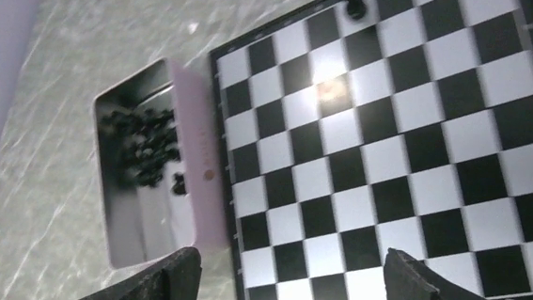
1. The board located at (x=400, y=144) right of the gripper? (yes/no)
Yes.
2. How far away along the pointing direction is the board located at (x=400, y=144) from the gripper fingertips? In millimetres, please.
153 millimetres.
